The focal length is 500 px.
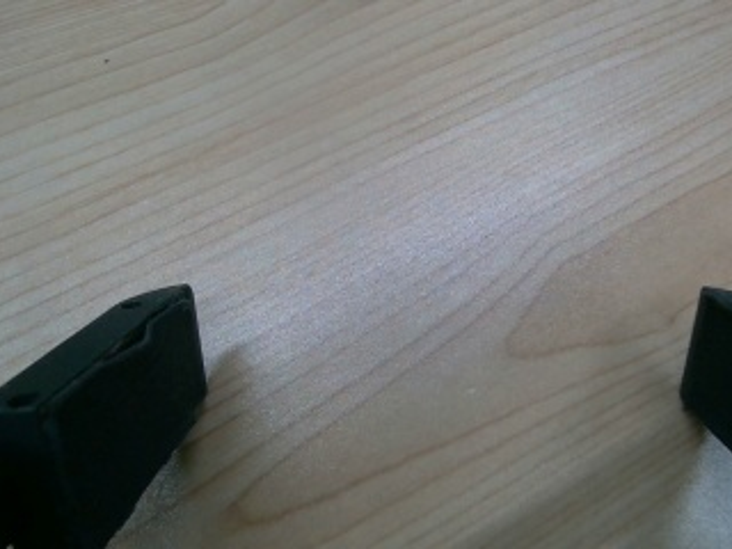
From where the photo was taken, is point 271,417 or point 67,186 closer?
point 271,417

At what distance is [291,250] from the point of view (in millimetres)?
111

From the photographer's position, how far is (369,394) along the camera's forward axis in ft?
0.32

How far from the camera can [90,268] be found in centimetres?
11.1

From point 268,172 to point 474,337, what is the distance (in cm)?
6.2

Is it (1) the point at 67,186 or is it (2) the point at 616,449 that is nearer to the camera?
(2) the point at 616,449

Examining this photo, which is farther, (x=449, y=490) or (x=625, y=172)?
(x=625, y=172)

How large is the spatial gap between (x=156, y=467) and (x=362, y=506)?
0.04 m

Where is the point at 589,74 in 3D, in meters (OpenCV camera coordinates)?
(0.060, -0.054, 0.131)

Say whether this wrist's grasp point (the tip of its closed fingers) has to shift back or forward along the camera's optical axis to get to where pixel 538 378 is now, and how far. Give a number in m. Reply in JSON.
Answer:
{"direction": "back", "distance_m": 0.017}

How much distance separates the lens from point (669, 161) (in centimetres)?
11.7

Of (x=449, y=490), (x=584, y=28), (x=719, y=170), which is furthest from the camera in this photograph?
(x=584, y=28)

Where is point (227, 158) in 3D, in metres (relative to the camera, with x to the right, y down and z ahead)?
(-0.033, -0.028, 0.123)

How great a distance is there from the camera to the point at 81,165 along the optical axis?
4.88 inches

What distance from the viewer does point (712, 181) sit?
0.373ft

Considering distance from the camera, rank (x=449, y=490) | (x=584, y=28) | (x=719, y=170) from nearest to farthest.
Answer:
(x=449, y=490) → (x=719, y=170) → (x=584, y=28)

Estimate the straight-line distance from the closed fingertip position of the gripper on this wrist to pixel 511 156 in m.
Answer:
0.04

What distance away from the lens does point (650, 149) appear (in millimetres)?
119

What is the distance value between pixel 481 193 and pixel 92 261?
0.291 feet

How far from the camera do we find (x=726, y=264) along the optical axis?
104mm

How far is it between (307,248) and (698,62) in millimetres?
119

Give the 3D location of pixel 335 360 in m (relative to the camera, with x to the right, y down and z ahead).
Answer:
(-0.006, 0.017, 0.100)

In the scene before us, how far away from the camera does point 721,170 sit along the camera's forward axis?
0.378 ft

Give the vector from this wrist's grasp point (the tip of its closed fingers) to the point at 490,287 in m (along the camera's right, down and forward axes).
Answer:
(0.011, -0.005, -0.008)

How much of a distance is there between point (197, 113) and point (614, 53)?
11.4 centimetres

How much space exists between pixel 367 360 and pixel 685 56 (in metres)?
0.12

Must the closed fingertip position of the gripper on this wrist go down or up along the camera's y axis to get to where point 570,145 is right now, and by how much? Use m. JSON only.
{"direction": "up", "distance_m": 0.040}
